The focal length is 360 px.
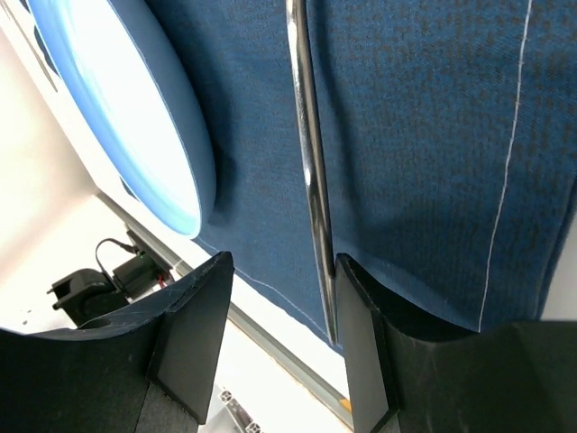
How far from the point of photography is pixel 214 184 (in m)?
0.204

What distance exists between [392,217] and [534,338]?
0.096 metres

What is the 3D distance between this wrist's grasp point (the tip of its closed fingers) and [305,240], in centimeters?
3.5

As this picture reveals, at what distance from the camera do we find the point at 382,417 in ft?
0.234

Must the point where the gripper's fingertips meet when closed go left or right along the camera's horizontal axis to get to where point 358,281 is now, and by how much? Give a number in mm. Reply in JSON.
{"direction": "right", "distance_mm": 24}

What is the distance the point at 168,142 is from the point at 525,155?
0.222 m

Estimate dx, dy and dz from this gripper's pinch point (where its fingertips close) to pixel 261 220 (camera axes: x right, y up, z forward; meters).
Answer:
(-0.015, 0.015, 0.059)

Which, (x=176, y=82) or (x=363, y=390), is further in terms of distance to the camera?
(x=176, y=82)

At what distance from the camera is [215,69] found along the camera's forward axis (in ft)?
0.520

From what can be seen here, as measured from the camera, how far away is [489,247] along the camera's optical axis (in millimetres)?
102

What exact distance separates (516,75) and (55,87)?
57.5 cm

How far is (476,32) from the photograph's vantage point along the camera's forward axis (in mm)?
76

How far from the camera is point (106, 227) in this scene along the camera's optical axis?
0.832m

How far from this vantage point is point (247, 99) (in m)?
0.154

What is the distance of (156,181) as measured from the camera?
303 mm

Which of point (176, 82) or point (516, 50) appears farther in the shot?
point (176, 82)

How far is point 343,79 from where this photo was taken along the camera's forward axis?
109 mm

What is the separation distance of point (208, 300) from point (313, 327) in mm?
139

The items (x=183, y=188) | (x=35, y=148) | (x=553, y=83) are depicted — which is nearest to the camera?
(x=553, y=83)

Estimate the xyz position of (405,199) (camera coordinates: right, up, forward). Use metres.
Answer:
(0.036, 0.005, 0.117)

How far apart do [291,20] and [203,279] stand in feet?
0.267

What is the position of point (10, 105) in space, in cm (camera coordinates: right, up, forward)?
(-52.4, 19.9, 64.1)

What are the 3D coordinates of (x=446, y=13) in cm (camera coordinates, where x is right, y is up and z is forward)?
(3.4, 4.5, 7.8)

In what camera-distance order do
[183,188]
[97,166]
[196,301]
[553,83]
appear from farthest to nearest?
[97,166], [183,188], [196,301], [553,83]

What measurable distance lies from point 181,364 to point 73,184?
2.663 ft

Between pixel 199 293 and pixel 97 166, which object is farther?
pixel 97 166

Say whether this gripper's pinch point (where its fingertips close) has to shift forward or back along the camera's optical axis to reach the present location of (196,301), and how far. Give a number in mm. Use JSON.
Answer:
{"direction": "back", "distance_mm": 51}
